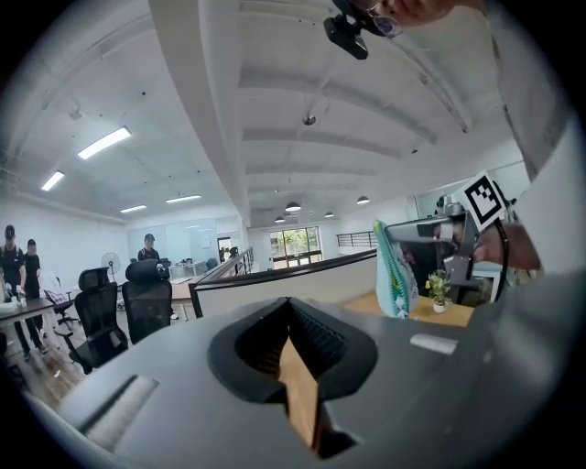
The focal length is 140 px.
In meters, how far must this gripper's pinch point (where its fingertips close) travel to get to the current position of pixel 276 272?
0.751

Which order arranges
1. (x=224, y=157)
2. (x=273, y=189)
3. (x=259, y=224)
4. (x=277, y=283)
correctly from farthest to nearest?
(x=259, y=224)
(x=273, y=189)
(x=224, y=157)
(x=277, y=283)

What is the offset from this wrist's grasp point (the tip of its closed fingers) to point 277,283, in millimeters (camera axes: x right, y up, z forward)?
(-75, -239, 640)

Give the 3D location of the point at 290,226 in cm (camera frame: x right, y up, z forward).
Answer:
(5.4, 29.5, 769.1)

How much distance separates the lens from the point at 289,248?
7.671m

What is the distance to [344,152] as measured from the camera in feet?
13.374

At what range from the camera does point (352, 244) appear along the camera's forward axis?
24.357ft

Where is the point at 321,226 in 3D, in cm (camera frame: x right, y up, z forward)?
(188.8, 30.9, 797.8)

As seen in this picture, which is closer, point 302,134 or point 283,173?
point 302,134

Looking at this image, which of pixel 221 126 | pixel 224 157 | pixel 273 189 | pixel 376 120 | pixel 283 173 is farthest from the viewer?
pixel 273 189

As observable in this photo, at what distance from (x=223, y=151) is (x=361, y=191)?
7257 mm

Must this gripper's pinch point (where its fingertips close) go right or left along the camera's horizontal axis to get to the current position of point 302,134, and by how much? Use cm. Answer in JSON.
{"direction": "right", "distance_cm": 33.6}

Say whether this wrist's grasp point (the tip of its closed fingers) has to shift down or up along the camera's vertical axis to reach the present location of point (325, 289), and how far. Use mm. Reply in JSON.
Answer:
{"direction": "down", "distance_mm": 314}

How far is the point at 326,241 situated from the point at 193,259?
6.713 meters

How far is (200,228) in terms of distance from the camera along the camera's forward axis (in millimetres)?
4779

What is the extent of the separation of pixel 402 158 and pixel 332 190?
3576 mm

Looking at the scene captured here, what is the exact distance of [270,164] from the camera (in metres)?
4.280

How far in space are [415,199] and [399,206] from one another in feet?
2.497

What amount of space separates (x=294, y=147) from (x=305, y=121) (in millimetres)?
2022

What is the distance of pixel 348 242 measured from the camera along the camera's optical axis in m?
7.626

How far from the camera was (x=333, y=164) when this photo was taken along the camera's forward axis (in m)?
4.752

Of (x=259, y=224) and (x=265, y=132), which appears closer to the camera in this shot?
(x=265, y=132)

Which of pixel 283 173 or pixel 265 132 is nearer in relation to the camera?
pixel 265 132

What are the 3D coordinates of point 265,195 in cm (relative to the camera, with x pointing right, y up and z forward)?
(-112.3, 172.7, 636.3)

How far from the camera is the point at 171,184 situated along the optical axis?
3.922 metres

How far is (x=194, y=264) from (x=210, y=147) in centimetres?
420.6

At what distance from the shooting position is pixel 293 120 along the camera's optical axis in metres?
2.695
